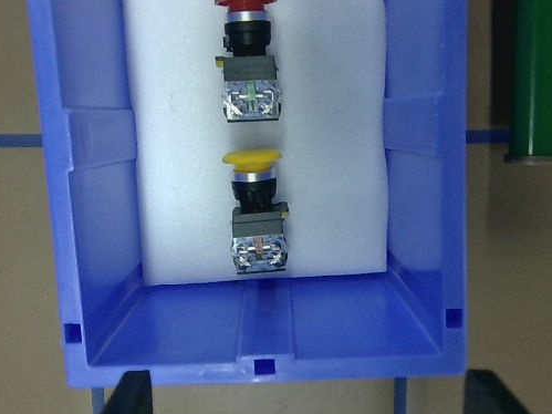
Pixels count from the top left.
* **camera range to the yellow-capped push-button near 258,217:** 32.4 centimetres.
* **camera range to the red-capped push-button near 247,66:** 30.8 centimetres.
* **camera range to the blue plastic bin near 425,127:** 26.0 centimetres.
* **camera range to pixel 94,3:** 28.5 centimetres.
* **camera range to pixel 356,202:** 35.3 centimetres.
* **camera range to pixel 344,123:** 34.5 centimetres.
